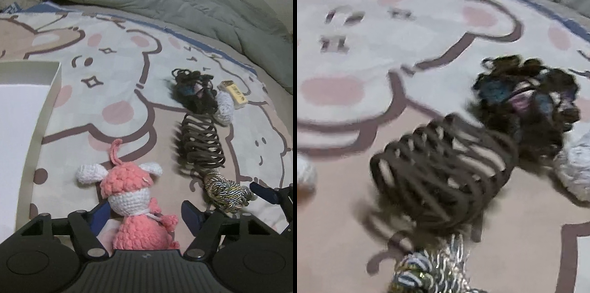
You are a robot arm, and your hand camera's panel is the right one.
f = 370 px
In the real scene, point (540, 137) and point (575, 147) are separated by 3 centimeters, point to point.
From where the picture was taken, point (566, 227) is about 24 centimeters away.
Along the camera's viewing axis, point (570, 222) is 25 centimeters out.
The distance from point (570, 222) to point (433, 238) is 10 centimeters.
